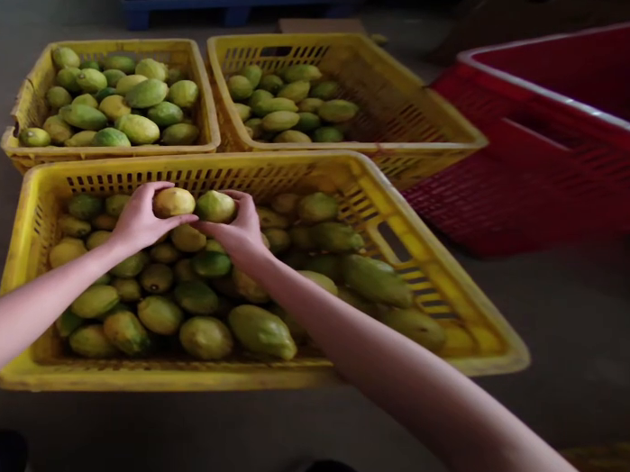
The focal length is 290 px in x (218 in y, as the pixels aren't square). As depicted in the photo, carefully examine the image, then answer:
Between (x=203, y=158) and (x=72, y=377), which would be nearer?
(x=72, y=377)

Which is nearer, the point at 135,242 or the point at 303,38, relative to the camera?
the point at 135,242

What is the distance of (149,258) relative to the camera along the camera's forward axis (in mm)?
443

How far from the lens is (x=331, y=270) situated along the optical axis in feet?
1.675

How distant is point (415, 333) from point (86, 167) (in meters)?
0.463

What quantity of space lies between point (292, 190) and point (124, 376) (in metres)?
0.462

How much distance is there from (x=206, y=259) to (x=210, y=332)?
0.136 metres

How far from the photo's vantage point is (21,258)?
0.741ft

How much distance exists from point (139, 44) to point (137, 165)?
1.655 feet

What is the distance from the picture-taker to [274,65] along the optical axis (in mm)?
770

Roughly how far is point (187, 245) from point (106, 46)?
0.667m

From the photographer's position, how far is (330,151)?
50.9 centimetres

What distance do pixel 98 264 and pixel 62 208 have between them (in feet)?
0.812

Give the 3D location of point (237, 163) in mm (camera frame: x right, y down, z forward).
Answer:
(-90, -142, 443)

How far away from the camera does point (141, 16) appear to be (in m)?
0.955

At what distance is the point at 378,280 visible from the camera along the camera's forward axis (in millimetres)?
466

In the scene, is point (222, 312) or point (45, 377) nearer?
point (45, 377)

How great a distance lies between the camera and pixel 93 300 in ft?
1.067

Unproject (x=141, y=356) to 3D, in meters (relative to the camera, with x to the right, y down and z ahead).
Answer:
(-0.199, 0.223, 0.357)

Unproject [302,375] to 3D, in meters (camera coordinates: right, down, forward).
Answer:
(-0.012, 0.162, 0.311)

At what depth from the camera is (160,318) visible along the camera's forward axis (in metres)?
0.364

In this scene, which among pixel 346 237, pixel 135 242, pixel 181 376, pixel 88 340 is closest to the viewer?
pixel 181 376

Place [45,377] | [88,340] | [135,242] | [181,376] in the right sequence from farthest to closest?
[88,340], [135,242], [181,376], [45,377]
